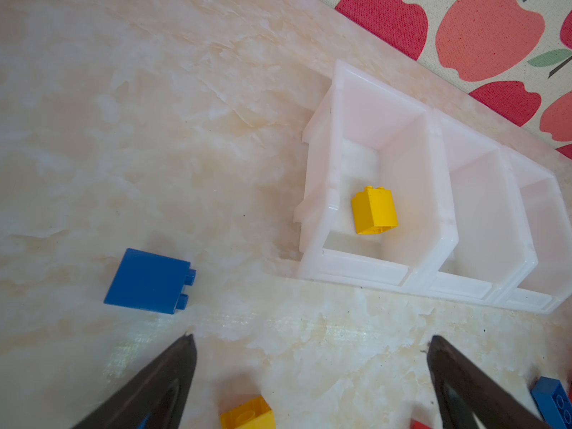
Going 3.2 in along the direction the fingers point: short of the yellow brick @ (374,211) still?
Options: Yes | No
Yes
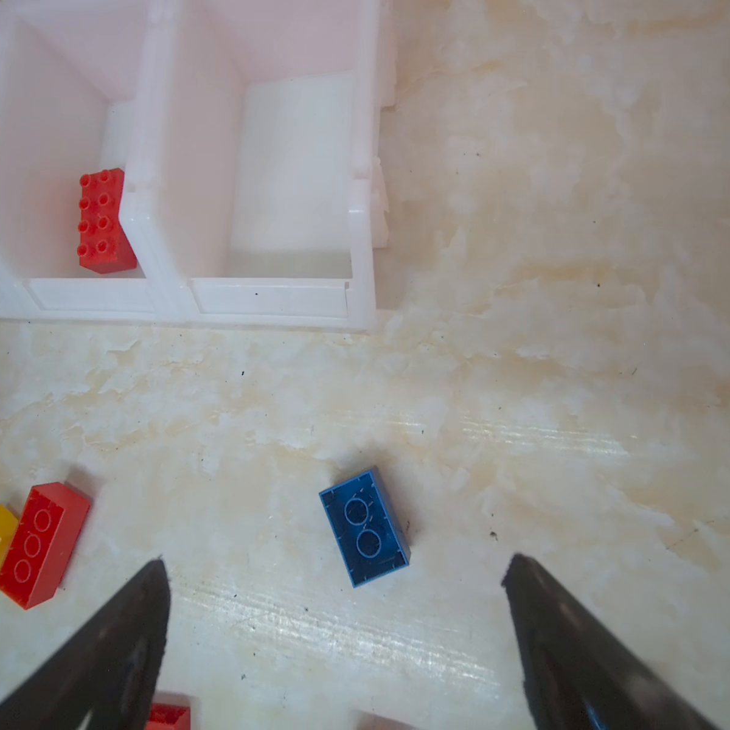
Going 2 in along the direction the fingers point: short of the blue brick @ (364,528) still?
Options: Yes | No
Yes
